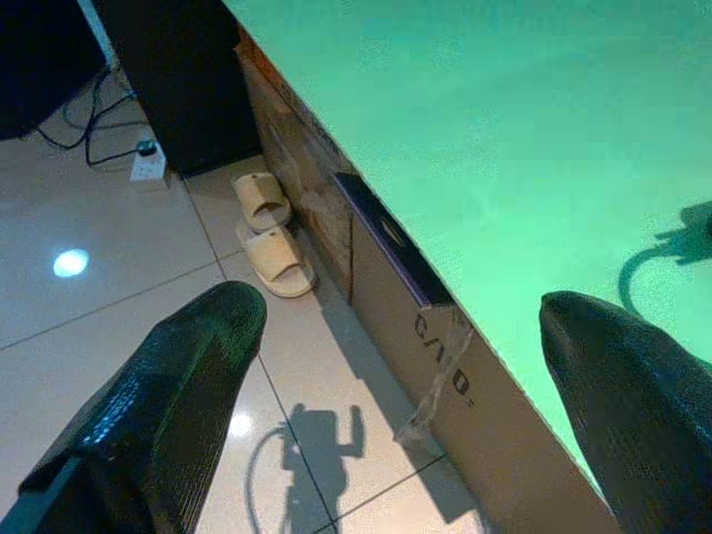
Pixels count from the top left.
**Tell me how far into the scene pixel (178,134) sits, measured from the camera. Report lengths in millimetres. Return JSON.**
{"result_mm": 943}

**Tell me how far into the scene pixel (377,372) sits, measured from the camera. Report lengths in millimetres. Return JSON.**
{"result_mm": 820}

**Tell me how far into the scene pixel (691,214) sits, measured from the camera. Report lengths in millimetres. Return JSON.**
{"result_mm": 277}

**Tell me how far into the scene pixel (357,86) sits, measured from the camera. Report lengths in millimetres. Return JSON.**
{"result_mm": 342}

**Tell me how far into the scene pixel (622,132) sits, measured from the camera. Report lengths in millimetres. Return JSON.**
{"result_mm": 322}

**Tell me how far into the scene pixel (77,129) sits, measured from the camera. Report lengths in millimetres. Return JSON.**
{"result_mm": 1169}

